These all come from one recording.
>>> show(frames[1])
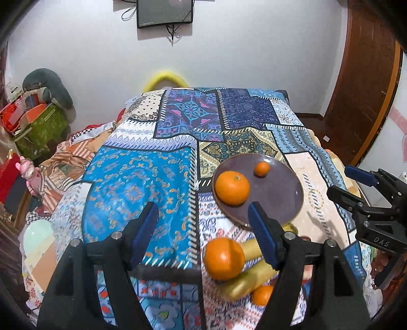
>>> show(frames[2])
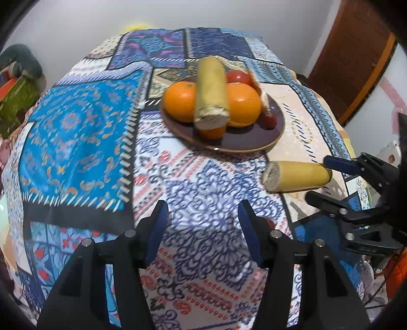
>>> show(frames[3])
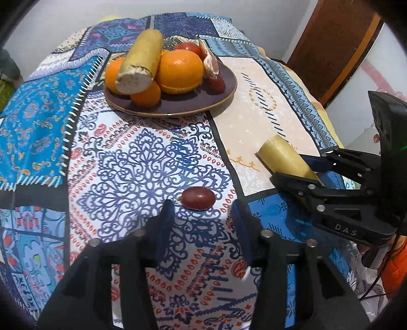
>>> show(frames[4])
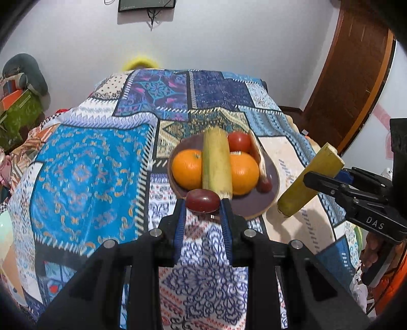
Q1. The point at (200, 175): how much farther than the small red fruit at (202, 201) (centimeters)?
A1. Around 9.8 cm.

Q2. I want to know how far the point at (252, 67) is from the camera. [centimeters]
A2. Around 127.1 cm.

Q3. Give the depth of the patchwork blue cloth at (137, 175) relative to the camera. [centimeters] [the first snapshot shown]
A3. Around 29.4 cm.

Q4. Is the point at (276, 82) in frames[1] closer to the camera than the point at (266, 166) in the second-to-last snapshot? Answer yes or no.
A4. No.

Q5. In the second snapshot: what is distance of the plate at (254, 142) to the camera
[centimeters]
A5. Around 19.2 cm.

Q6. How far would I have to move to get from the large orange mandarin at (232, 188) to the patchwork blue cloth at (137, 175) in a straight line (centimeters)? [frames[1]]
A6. Around 18.6 cm.

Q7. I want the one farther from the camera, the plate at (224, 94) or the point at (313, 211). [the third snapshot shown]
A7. The plate at (224, 94).

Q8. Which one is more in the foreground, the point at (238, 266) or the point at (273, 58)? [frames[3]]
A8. The point at (238, 266).

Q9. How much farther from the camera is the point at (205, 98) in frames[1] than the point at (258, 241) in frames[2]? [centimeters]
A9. 47.4 cm.

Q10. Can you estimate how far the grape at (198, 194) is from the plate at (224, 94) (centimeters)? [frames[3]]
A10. Around 13.3 cm.

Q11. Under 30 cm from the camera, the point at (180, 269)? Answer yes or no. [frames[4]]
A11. Yes.

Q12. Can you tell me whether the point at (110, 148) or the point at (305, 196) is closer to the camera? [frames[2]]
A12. The point at (305, 196).

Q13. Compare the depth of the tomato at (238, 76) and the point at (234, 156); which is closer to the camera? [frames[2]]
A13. The point at (234, 156).

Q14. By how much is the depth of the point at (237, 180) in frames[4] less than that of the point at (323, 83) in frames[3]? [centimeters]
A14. 105.0 cm.

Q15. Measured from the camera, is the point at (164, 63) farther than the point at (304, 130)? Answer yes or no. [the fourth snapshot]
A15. No.

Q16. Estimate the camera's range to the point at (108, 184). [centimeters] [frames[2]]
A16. Around 15.7 cm.

